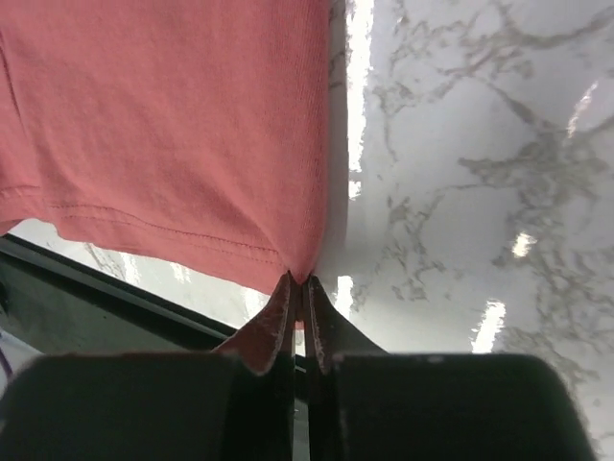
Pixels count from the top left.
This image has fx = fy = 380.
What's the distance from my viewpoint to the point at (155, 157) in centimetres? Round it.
15 cm or so.
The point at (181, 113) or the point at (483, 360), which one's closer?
I'd say the point at (483, 360).
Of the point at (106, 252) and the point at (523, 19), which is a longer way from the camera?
It's the point at (106, 252).
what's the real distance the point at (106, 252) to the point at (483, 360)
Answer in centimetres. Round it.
My estimate is 24 cm.
